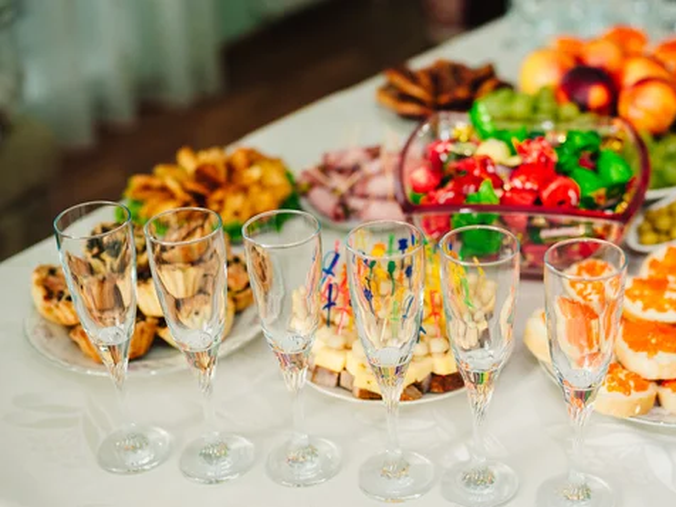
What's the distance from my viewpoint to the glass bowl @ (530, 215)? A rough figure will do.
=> 1.5 m
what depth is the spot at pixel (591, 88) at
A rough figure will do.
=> 1.8 m
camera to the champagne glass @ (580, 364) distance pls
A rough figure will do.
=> 1.2 m
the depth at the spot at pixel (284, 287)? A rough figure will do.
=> 1.2 m
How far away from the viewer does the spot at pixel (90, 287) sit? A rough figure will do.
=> 1.2 m
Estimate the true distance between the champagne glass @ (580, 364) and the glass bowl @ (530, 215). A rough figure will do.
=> 0.3 m
